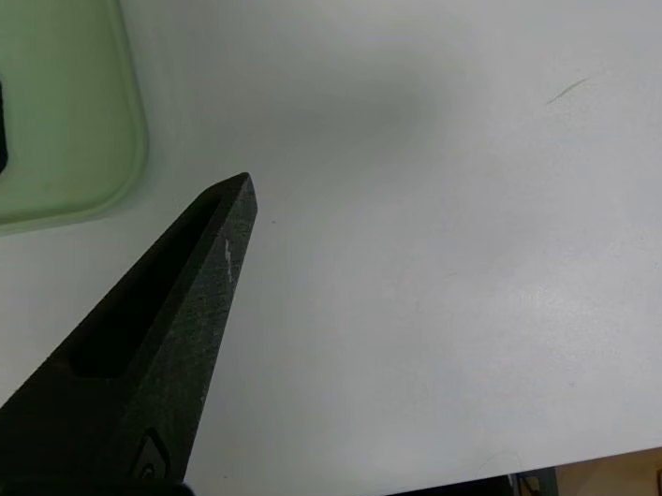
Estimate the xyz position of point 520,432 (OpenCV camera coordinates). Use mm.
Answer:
(98, 96, 306)

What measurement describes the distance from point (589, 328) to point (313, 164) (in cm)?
16.0

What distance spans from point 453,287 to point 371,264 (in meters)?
0.043

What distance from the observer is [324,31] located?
0.288 meters

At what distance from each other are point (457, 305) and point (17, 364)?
0.725 feet

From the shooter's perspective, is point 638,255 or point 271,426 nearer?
point 638,255

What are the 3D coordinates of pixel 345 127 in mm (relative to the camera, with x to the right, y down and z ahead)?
(8, -58, 293)

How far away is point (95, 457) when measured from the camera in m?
0.069

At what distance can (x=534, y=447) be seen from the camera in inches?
12.04

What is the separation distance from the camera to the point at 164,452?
0.085 metres

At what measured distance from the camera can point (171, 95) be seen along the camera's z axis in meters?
0.302

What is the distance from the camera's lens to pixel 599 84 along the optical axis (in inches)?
10.78

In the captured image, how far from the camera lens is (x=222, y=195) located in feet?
0.376

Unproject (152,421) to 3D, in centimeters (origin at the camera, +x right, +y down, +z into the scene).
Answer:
(-2.2, 2.2, 8.1)

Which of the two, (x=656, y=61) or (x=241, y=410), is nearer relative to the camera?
(x=656, y=61)

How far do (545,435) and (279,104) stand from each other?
0.214m

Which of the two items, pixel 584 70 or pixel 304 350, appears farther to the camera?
pixel 304 350

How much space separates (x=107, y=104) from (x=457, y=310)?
0.195 metres

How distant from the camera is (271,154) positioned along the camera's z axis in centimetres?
30.0

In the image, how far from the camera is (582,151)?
280 mm

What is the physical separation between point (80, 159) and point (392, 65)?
0.155m
